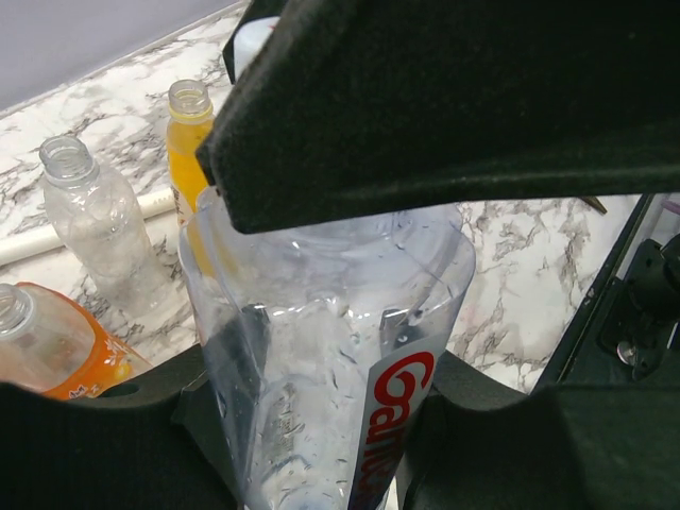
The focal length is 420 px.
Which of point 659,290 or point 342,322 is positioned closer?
point 342,322

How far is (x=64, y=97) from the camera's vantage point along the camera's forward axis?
561 mm

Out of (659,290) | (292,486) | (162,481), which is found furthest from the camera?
(659,290)

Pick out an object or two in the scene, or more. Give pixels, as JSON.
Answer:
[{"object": "clear blue-labelled bottle", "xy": [330, 308]}]

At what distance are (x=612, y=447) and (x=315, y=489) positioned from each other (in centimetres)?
6.9

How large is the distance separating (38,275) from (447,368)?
489 mm

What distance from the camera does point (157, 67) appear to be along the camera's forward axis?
613 millimetres

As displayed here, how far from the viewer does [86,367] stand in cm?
26.4

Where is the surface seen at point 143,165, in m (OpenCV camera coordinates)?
(-0.253, -0.120, 0.524)

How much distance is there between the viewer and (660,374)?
0.475 meters

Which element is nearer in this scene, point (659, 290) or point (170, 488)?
point (170, 488)

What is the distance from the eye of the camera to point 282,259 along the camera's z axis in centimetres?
6.8

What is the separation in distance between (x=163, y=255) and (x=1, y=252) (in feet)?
0.496

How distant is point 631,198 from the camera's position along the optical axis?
2.015 ft

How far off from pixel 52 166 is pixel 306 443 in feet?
0.908

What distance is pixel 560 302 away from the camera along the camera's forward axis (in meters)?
0.508

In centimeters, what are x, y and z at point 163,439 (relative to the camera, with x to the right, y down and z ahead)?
(-2.7, 2.7, 6.2)

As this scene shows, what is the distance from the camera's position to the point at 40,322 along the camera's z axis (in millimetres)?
250
